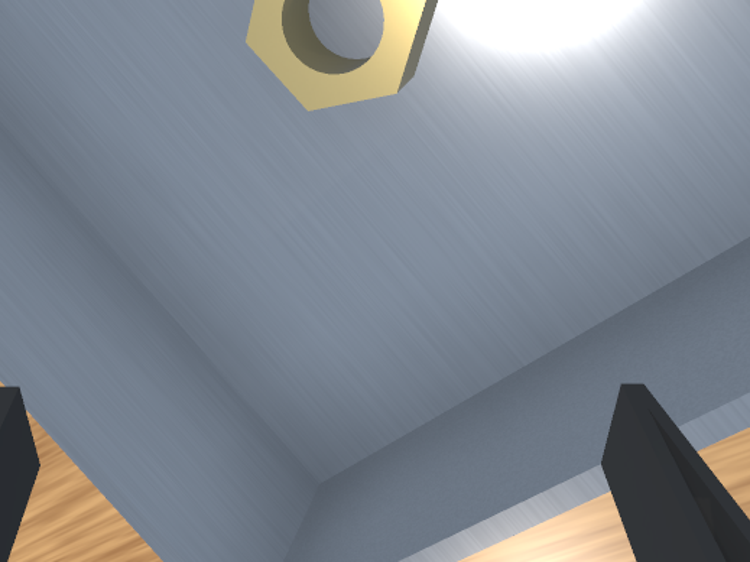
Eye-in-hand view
Does the extended centerline of the gripper come within 2 centimeters of the bin at <330, 249>? Return a boolean. -> false
Operator question: is the spot at pixel <396, 51> to the gripper's left in this view? Return a boolean. -> false
In this wrist-cam shot, should you move up or down to point straight at the spot at pixel <396, 51>? Answer in a sentence. -> To line up on the spot at pixel <396, 51>, the camera view shows the gripper should go up.
How far is the nut at <296, 36> from where the fingertips are? Answer in a sentence. -> Measured at the fingertips, my distance to the nut at <296, 36> is 11.8 centimeters.
Q: how far are the fingertips from the spot at pixel <340, 322>? Answer in a sentence. -> Right now, the spot at pixel <340, 322> is 13.5 centimeters from the gripper tips.
Give the along-axis distance from the fingertip plane to the bin at <330, 249>. Answer in a sentence. -> The fingertips would draw even with the bin at <330, 249> after a forward move of 11.7 centimeters.
What's the approach-axis offset to the spot at pixel <396, 51> from the fingertips? Answer in a sentence. -> Depth-wise, along the approach, the spot at pixel <396, 51> lies in front of the fingers by 10.2 centimeters.
